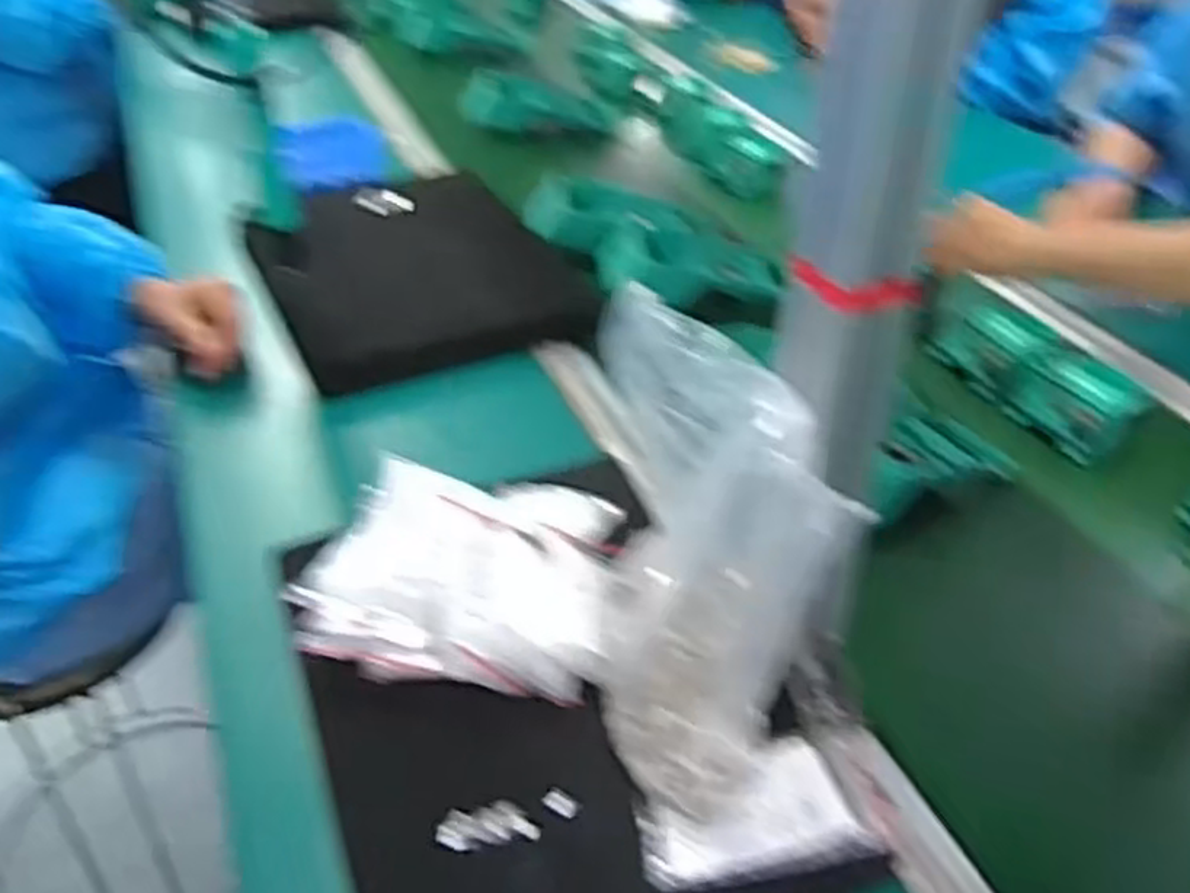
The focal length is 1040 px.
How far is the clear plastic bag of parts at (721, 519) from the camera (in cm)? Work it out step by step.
Endpoints: (694, 319), (701, 819)
Actual span: about 25.0 cm
Span in pixels = sqrt((701 - 694)^2 + (819 - 319)^2) = 500 px
Distance from the camera = focal length * actual span / span in pixels = 1040 * 25.0 / 500 = 52.0 cm
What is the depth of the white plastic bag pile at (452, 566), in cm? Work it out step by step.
Endpoints: (284, 587), (605, 630)
Actual span: about 19.2 cm
Span in pixels = sqrt((605 - 284)^2 + (630 - 587)^2) = 324 px
Distance from the camera = focal length * actual span / span in pixels = 1040 * 19.2 / 324 = 61.6 cm
